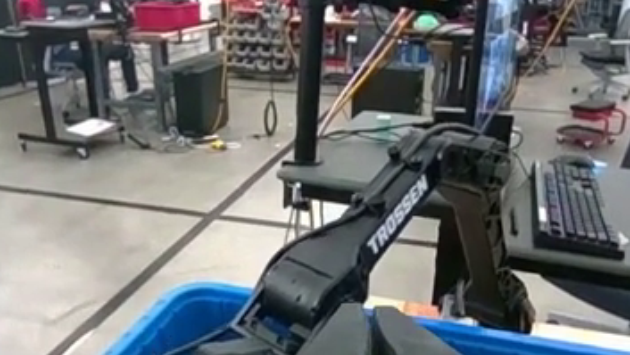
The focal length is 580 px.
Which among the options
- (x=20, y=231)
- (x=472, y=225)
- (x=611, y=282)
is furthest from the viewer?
(x=20, y=231)

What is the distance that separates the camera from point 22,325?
7.580 ft

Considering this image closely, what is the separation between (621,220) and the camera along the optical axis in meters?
1.125

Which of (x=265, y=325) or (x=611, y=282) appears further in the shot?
(x=611, y=282)

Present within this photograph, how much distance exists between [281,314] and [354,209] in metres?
0.124

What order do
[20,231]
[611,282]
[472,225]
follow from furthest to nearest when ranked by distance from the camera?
1. [20,231]
2. [611,282]
3. [472,225]

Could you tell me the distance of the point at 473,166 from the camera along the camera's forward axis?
60.4 cm

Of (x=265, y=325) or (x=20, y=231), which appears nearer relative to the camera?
(x=265, y=325)

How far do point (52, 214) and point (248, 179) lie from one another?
46.76 inches

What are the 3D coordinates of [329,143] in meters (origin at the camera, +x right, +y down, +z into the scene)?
(0.033, -0.075, 1.333)

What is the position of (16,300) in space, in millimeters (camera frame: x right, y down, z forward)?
(-1304, 539, 2482)

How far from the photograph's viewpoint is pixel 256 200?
3.455 meters

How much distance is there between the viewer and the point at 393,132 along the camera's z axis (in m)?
1.404

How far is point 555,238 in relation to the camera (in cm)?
100.1

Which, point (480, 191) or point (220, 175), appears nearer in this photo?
point (480, 191)

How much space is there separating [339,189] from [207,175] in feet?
9.162

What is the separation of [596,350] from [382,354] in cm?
53.0

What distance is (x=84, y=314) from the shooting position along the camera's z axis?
7.824 feet

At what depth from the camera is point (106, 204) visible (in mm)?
3475

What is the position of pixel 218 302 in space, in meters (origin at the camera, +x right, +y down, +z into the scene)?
(-0.106, 0.138, 0.629)

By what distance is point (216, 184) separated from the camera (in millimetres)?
3653

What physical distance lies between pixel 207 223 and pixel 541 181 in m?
2.223

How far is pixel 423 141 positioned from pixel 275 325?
0.241 metres
